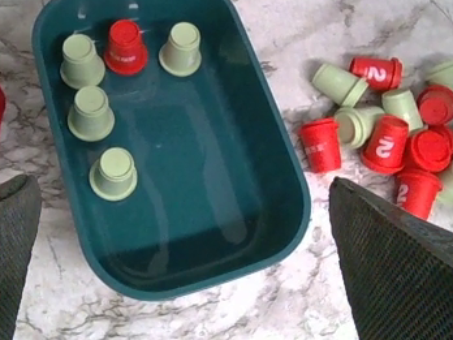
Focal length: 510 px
Prompt: Would a gripper starting at the right edge of the image have less or more risk of hitting the green-lidded cup at column 335, row 81 than one at the left edge?
Response: More

Prompt: If one arm comes in from the left edge of the photo and another from the right, which arm is farther from the green-lidded cup at column 335, row 81, left or right?
Response: Left

